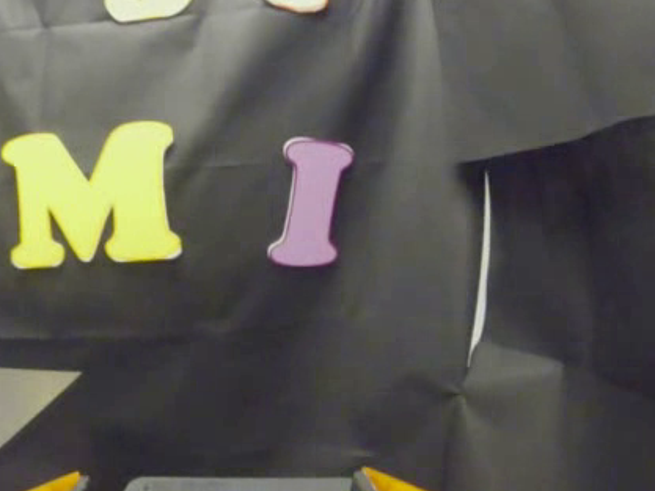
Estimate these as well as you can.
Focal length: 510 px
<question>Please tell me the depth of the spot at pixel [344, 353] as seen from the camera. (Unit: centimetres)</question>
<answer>~102.7 centimetres.</answer>
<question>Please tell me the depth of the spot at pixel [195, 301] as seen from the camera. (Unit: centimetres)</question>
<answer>~93.7 centimetres.</answer>
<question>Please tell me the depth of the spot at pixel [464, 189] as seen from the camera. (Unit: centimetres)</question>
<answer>~96.7 centimetres.</answer>
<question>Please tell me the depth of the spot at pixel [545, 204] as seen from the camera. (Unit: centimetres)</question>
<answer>~85.9 centimetres.</answer>
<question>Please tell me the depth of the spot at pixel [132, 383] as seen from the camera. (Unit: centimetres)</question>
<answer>~93.2 centimetres.</answer>
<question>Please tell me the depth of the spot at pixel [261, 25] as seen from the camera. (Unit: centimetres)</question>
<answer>~85.7 centimetres.</answer>
